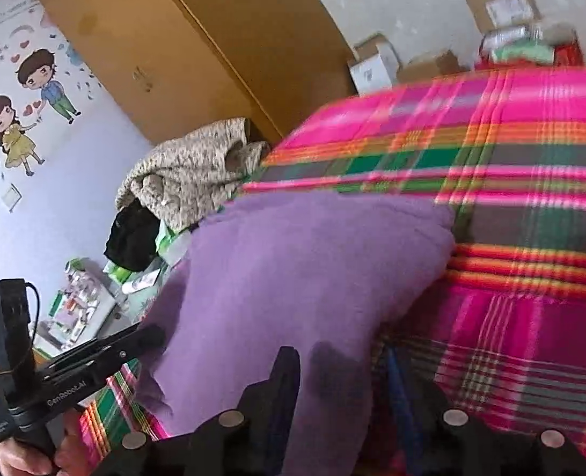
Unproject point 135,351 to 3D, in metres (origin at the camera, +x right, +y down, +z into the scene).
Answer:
(-0.128, 0.085, 0.228)

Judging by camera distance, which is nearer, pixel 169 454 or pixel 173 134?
pixel 169 454

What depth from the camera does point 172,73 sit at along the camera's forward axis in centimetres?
96.1

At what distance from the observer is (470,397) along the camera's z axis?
0.378 ft

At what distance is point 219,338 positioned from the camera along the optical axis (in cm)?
17.8

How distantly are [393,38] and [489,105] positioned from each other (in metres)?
1.012

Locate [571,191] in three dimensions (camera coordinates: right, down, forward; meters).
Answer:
(0.167, -0.034, 0.147)

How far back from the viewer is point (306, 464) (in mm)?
115

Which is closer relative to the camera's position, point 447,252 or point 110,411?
point 447,252

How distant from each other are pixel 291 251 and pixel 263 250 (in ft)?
0.074

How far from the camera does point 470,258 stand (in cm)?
16.5

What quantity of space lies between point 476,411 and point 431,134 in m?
0.247

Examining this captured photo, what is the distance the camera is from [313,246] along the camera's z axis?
173 mm

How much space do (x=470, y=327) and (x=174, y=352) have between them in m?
0.196

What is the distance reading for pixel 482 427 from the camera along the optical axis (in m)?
0.061

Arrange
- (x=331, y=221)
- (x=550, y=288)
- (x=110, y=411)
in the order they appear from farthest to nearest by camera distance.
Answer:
(x=110, y=411) > (x=331, y=221) > (x=550, y=288)

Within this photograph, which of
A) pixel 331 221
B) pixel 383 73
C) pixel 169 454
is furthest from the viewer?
pixel 383 73

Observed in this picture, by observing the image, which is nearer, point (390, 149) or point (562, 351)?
point (562, 351)

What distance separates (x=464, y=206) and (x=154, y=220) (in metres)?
0.843

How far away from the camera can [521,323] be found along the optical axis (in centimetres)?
12.2

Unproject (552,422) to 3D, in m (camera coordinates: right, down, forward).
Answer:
(0.100, 0.072, 0.084)

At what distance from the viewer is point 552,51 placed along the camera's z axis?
52.2 cm

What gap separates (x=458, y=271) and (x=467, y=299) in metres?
0.020
